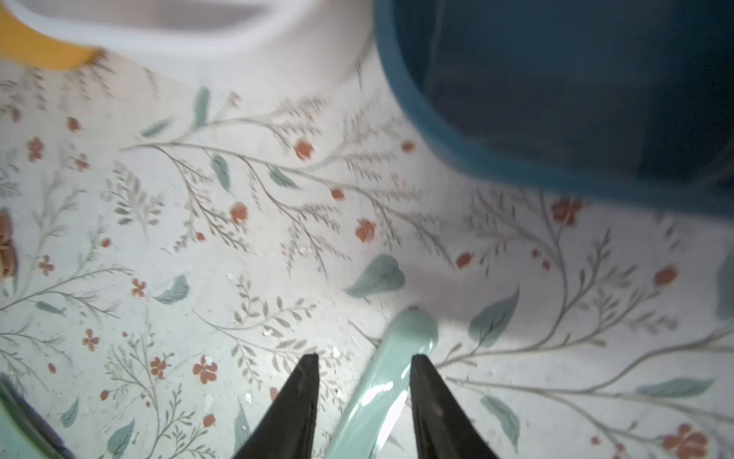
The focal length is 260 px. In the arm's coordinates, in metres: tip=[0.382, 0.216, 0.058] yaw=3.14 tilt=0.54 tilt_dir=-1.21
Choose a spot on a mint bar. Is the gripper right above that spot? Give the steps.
Mint bar: pixel (384, 378)
Where the gripper would land: (382, 329)
Error right in the image: about 0.001 m
Error up in the image: about -0.024 m
Image right, in the arm's axes = (cos(yaw), sin(yaw)) = (cos(3.14), sin(3.14)) = (-1.000, 0.002)
Image up, in the arm's axes = (-sin(yaw), cos(yaw)) = (-0.002, -1.000)
Move = error right * image right + error up * image up = 0.001 * (-1.000, 0.002) + (-0.024) * (-0.002, -1.000) = (-0.001, 0.024) m
New position = tip + move = (0.382, 0.216) + (-0.001, 0.024) = (0.381, 0.240) m
Distance to move = sqrt((-0.001)^2 + 0.024^2) = 0.024 m
Lined up (within 0.02 m)? 0.024 >= 0.02, so no
